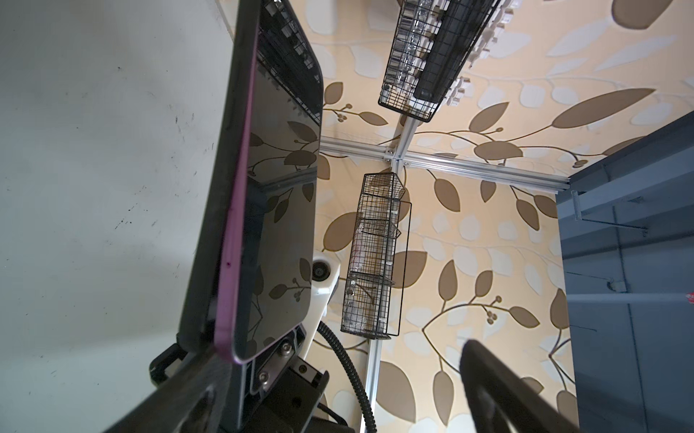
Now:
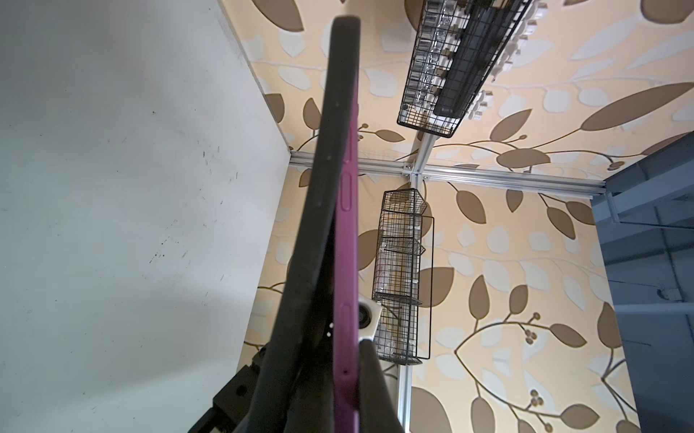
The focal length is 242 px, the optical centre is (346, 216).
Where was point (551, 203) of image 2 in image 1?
[520, 195]
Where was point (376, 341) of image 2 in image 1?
[347, 317]
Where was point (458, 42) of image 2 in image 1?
[439, 24]
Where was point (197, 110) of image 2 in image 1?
[170, 72]
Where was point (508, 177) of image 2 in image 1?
[484, 168]
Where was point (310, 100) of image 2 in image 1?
hidden
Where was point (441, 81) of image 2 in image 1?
[422, 63]
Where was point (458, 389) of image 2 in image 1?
[423, 364]
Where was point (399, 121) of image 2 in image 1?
[380, 102]
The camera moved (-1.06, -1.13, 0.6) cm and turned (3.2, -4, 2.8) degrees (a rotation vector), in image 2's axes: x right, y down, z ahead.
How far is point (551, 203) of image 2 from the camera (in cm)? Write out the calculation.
Match in image 1: (520, 195)
Lens distortion: small
With the camera's turn undone = (520, 195) rotated by (-3.2, 4, -2.8) degrees = (545, 198)
Disparity in x = 545 - 551 = -6 px, too small to triangulate
Depth ~ 73.5 cm
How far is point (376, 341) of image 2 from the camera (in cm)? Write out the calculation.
Match in image 1: (347, 317)
Lens distortion: small, but non-square pixels can throw off triangulation
Depth ~ 49.5 cm
